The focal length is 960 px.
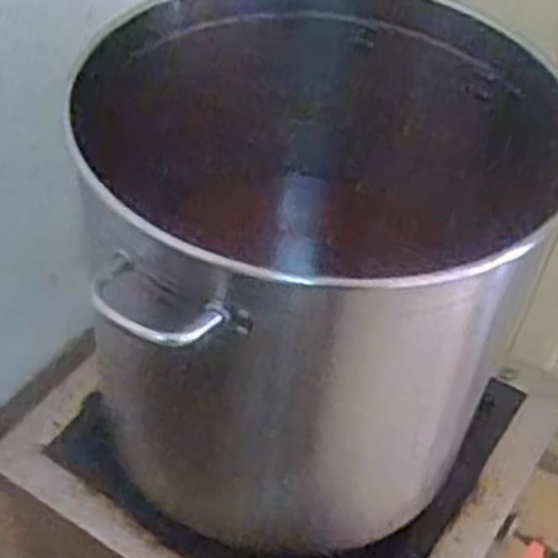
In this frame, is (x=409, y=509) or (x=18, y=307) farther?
(x=18, y=307)

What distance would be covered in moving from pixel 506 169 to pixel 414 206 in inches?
4.93

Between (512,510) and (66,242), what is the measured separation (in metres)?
0.694

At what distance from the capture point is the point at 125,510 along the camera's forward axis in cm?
110.8

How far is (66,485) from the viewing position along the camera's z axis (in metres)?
1.116

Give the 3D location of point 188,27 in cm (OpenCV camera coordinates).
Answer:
(-9.7, -26.5, 101.8)

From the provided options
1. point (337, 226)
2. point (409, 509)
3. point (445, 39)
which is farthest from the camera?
point (337, 226)

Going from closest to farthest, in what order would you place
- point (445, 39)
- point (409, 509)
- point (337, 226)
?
1. point (445, 39)
2. point (409, 509)
3. point (337, 226)

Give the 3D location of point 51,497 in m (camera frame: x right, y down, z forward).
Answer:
(-0.271, 0.260, 1.109)

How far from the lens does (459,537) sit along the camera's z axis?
110.5 cm

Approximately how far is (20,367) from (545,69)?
83.3 centimetres

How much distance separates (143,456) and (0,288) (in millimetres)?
402

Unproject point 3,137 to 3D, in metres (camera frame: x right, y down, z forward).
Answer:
(-0.361, -0.185, 1.232)

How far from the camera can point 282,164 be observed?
1192mm

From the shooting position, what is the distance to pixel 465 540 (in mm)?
1110

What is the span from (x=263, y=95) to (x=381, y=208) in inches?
9.13

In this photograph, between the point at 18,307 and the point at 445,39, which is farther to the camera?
the point at 18,307

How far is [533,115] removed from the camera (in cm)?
106.6

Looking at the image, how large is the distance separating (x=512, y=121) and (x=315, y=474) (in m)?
0.444

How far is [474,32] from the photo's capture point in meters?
0.980

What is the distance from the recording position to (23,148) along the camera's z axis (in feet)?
4.090

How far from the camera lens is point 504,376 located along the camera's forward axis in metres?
1.245

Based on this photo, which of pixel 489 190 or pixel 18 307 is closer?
pixel 489 190
